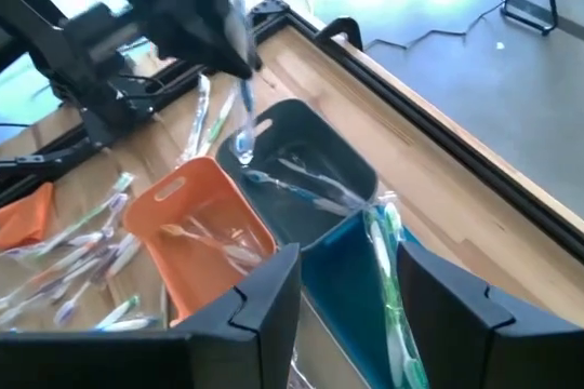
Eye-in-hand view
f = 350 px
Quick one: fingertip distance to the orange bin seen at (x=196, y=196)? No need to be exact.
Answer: It's 45 cm.
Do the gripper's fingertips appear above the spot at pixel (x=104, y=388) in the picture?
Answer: Yes.
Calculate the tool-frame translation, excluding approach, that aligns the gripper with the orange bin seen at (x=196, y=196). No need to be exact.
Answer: Go 19 cm left and 13 cm down.
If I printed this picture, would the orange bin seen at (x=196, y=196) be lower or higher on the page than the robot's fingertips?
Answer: The orange bin seen at (x=196, y=196) is higher in the picture.
